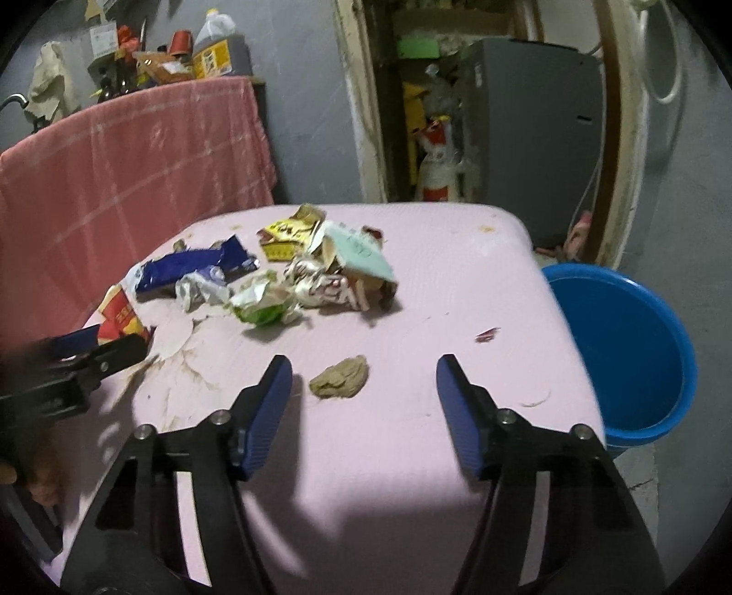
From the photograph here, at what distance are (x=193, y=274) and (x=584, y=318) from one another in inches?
19.28

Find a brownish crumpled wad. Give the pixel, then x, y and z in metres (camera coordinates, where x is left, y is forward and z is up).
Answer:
(341, 378), at (0.008, 0.119, -0.038)

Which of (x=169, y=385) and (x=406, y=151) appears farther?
(x=406, y=151)

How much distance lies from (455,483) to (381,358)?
0.231 feet

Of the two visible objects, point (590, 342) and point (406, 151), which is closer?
point (590, 342)

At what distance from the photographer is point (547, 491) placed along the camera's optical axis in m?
0.067

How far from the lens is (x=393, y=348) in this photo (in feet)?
0.457

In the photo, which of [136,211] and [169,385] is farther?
[136,211]

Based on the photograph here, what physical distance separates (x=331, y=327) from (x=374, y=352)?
33mm

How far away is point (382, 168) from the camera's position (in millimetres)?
664

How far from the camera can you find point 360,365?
0.412ft

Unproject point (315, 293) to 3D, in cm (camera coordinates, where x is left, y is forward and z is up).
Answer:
(2.6, 16.2, -0.2)

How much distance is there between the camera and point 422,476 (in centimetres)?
8.7

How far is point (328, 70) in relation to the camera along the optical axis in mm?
493

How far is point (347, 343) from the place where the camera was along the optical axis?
0.485 feet

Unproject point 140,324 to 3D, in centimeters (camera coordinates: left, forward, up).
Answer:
(16.0, 15.7, -2.4)

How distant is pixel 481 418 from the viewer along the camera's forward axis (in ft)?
0.236

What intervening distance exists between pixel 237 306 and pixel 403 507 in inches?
4.81
